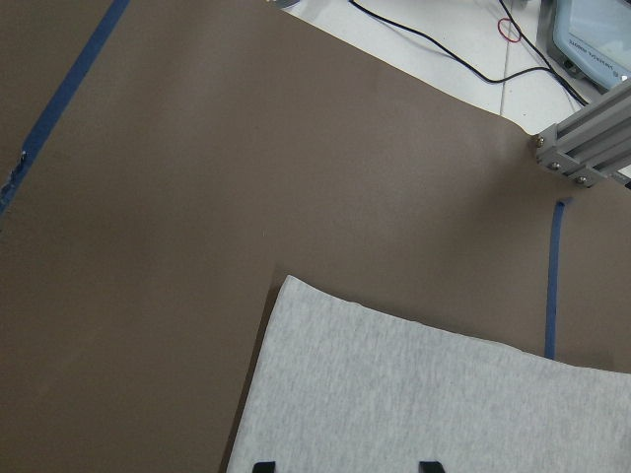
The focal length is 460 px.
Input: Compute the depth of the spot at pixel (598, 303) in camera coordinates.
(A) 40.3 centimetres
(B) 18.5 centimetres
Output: A
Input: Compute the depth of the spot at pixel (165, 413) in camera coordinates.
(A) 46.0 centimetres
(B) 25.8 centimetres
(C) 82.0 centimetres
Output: B
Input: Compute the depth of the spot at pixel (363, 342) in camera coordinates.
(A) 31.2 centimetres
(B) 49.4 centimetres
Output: A
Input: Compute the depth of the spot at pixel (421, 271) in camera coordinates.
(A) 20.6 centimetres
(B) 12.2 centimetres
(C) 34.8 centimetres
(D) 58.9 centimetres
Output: C
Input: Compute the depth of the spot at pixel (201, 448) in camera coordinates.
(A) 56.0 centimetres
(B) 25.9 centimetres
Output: B
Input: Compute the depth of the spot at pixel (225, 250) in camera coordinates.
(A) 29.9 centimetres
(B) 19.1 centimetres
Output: A
